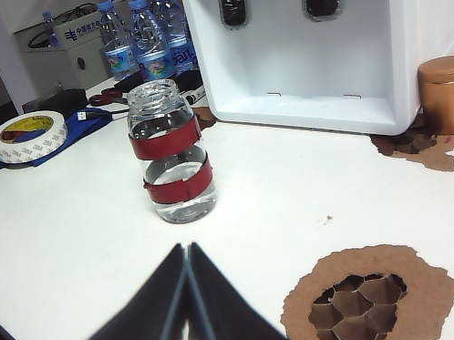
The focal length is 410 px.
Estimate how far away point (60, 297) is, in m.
0.366
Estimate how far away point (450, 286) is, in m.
0.261
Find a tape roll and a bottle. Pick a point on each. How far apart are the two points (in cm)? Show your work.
Tape roll: at (10, 150), depth ≈ 63.2 cm
Bottle: at (151, 52), depth ≈ 76.5 cm
Difference in the image plane ≈ 27.3 cm
Depth difference = 76.5 - 63.2 = 13.3 cm
Distance = √(difference in the image plane² + depth difference²) = √(27.3² + 13.3²) = 30.4 cm
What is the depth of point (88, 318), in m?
0.335
